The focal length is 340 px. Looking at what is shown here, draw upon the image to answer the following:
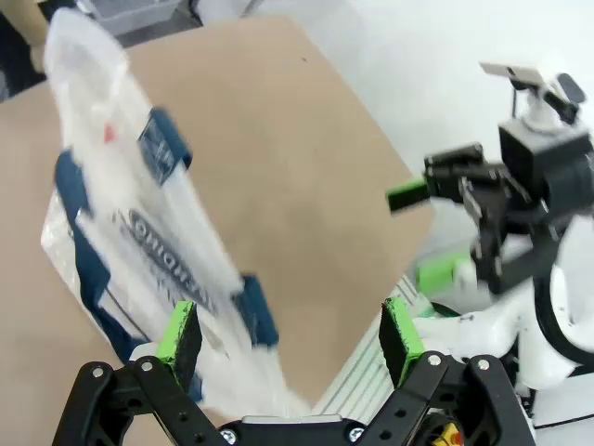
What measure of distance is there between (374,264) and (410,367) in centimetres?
46.1

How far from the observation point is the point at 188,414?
76 mm

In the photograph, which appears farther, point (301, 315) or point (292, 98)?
point (292, 98)

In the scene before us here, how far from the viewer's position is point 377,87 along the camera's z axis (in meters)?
1.187

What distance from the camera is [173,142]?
18.6 centimetres

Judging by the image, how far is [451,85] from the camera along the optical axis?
3.173 ft

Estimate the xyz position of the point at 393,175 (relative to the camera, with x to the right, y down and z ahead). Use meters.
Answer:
(0.196, -0.107, 0.660)

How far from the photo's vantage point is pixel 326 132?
0.590 m

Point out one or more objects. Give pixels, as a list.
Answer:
- bag [140,223]

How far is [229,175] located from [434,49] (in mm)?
886

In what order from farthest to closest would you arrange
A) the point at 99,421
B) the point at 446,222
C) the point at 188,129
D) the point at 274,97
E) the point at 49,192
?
the point at 446,222, the point at 274,97, the point at 188,129, the point at 49,192, the point at 99,421

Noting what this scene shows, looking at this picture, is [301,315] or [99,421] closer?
[99,421]

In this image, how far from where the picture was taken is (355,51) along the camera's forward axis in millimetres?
1160

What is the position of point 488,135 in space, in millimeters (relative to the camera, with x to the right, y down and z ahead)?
(641, -309, 970)

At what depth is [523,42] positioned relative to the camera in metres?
0.658

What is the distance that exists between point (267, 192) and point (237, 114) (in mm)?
135

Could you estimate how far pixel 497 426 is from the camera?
2.67 inches

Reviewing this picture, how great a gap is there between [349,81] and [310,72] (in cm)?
71.3
